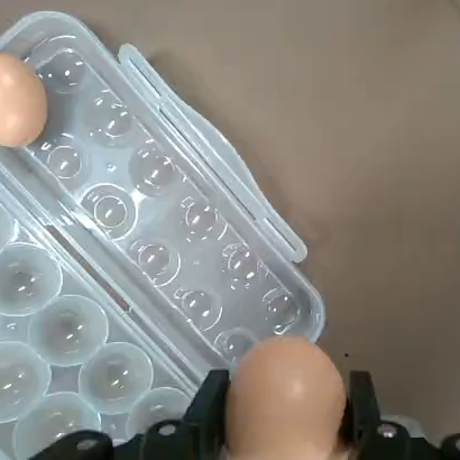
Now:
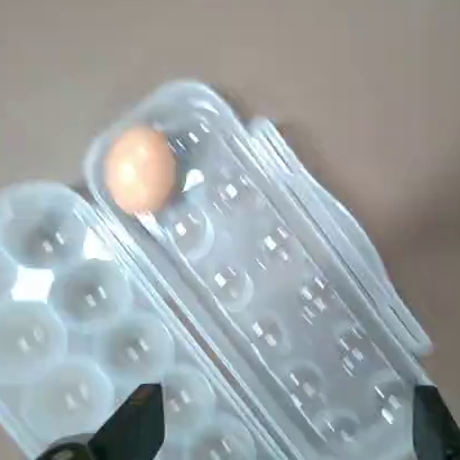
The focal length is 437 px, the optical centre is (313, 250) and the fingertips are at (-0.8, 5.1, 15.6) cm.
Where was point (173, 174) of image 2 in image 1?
[45, 105]
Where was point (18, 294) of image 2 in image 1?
out of view
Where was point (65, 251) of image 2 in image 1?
out of view
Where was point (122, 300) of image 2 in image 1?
[8, 236]
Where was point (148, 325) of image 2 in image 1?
[37, 260]
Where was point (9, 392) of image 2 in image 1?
out of view
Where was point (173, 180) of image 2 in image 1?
[46, 111]
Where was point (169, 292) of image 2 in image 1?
[52, 222]
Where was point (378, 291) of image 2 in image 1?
[254, 204]
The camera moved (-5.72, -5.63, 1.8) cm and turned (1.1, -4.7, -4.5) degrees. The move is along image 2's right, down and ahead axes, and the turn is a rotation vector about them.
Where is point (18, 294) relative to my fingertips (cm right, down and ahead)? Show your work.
Same point in image 1: out of view, so can't triangulate
Depth by eye ~ 28.0 cm
Right of the camera ~ -19.2 cm
Down from the camera ~ 2.8 cm
From the fingertips = (right, down, depth) - fingertips = (-19.2, 2.8, 28.0) - (-0.8, 5.1, 15.6) = (-18.4, -2.3, 12.4) cm
Would closing now pinch that exact spot? no
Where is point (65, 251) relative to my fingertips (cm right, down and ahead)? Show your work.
Same point in image 1: out of view, so can't triangulate
Depth by eye ~ 29.7 cm
Right of the camera = (x - centre x) * depth / focal length = (65 - 313) * 29.7 / 437 = -16.9 cm
Down from the camera = (y - centre y) * depth / focal length = (251 - 250) * 29.7 / 437 = 0.1 cm
From the fingertips = (right, down, depth) - fingertips = (-16.9, 0.1, 29.7) - (-0.8, 5.1, 15.6) = (-16.1, -5.0, 14.1) cm
Would closing now pinch that exact spot? no
